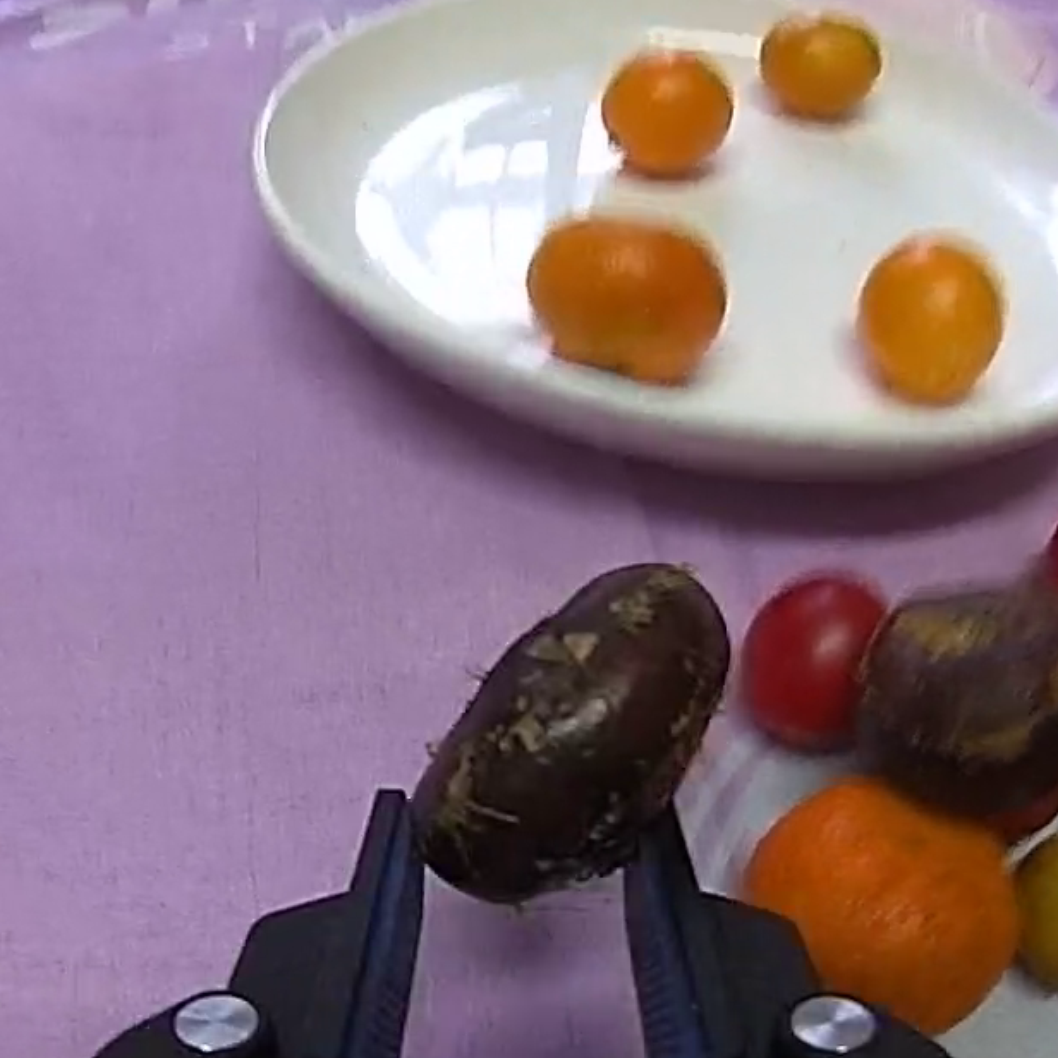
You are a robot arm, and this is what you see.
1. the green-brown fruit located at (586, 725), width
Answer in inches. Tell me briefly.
Just about 0.9 inches.
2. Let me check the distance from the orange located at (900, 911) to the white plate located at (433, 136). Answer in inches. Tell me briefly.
Around 10.3 inches, point to point.
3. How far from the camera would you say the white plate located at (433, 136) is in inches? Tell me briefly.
Somewhere near 12.2 inches.
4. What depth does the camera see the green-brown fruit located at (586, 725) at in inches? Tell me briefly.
3.9 inches or so.
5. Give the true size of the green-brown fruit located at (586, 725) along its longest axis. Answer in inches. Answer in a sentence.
It's 1.6 inches long.
